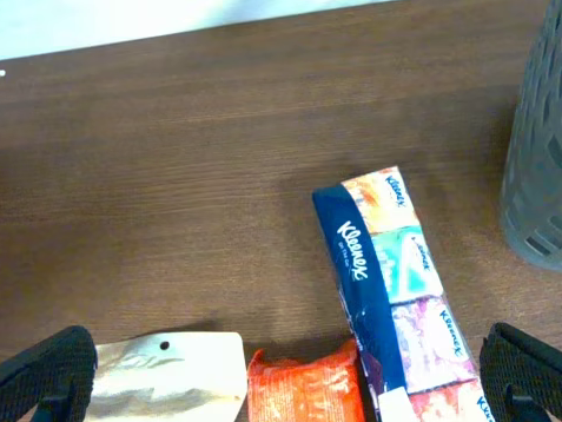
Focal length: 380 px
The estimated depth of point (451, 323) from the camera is 24 centimetres.
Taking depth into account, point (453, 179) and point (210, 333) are 25 centimetres apart.
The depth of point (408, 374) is 24 centimetres.
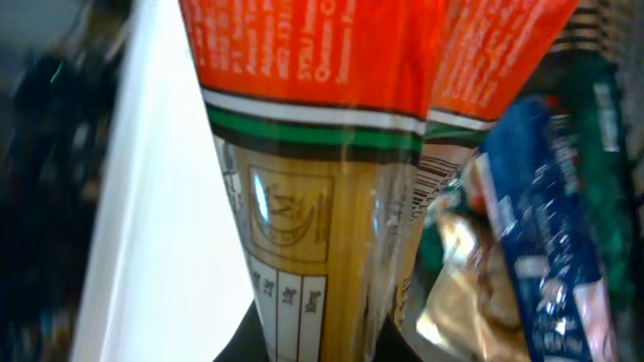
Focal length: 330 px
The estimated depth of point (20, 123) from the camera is 35 centimetres.
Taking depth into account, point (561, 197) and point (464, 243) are 11 centimetres apart.
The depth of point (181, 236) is 39 centimetres.
